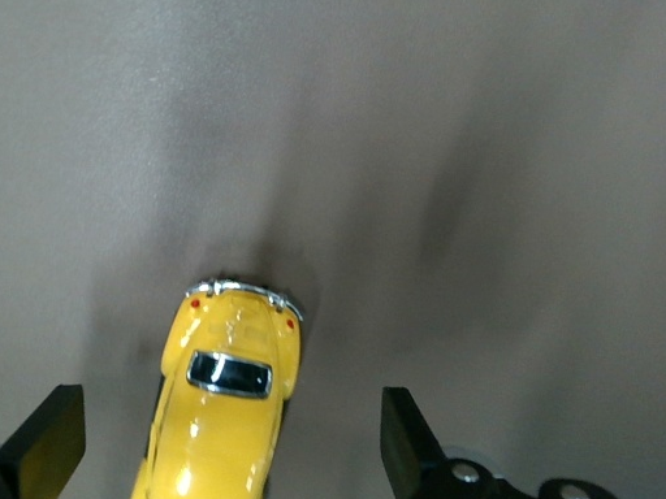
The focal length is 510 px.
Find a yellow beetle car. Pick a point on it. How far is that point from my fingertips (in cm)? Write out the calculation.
Where the fingertips would meet: pixel (235, 398), depth ~ 16.4 cm
Yellow beetle car: pixel (232, 348), depth ~ 15.2 cm
Ahead = object depth - fingertip depth = 15.2 - 16.4 = -1.2 cm
Right of the fingertips ~ 0.0 cm
Down from the fingertips ~ -2.0 cm
Distance = sqrt(ahead**2 + right**2 + down**2) = sqrt((-1.2)**2 + 0.0**2 + (-2.0)**2) = 2.3 cm
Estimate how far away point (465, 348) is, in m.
0.181
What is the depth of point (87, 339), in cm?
17.7
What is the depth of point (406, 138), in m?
0.169
